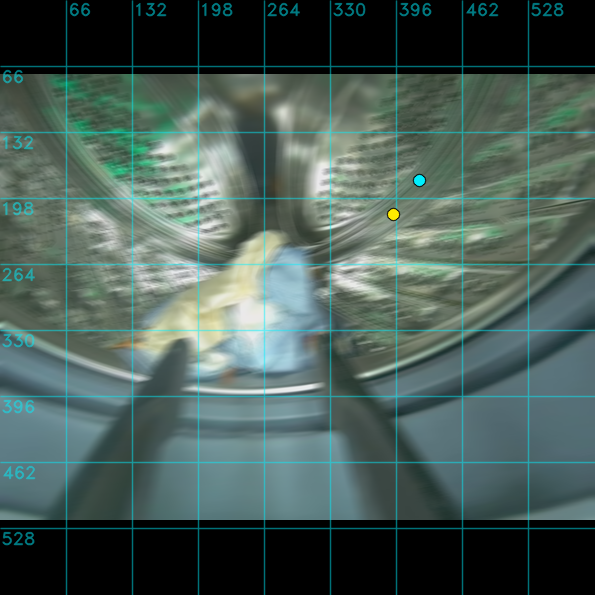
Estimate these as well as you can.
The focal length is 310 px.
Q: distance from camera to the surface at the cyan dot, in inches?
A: 15.4 in.
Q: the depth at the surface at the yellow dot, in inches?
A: 16.4 in.
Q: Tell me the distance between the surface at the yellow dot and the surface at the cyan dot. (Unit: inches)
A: 2.0 in.
